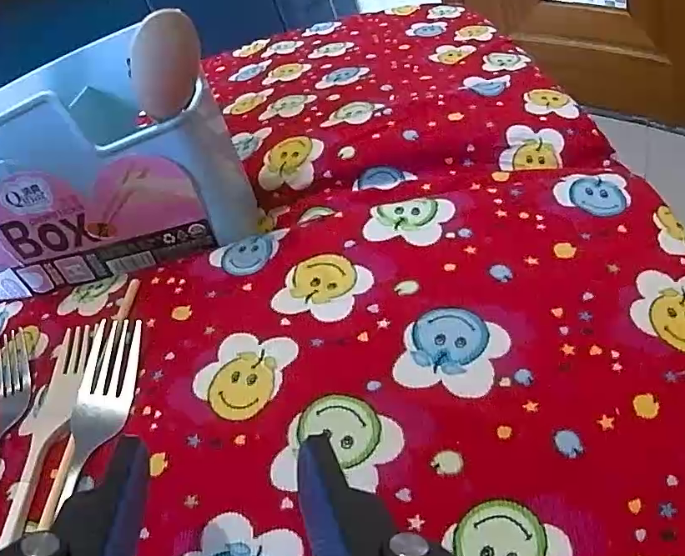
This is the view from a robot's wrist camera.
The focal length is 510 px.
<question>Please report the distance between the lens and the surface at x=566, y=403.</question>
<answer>14.5 cm.</answer>
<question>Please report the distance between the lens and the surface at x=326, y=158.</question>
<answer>28.4 cm.</answer>
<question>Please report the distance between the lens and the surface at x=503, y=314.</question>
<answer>17.6 cm.</answer>
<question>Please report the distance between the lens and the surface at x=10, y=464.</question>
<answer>16.9 cm.</answer>
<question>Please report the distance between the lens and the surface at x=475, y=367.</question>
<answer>16.2 cm.</answer>
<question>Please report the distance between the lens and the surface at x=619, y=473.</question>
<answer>12.4 cm.</answer>
